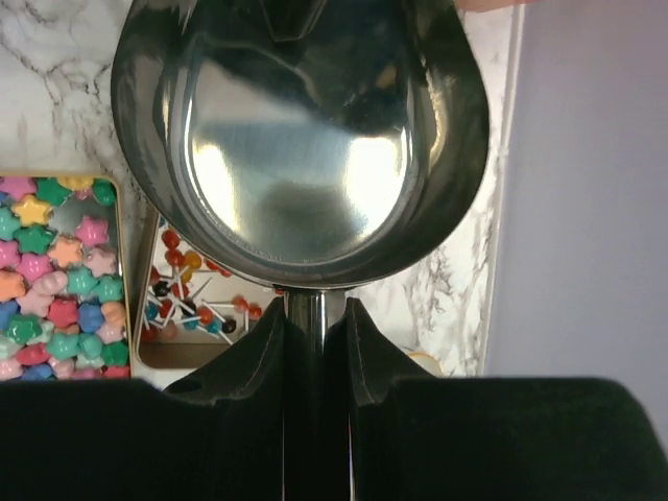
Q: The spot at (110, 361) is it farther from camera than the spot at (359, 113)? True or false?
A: true
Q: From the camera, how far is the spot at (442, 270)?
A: approximately 55.0 centimeters
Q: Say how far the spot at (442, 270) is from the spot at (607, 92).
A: approximately 27.7 centimeters
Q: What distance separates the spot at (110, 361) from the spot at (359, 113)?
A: approximately 31.3 centimeters
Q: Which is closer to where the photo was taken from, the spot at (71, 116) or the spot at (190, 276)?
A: the spot at (71, 116)
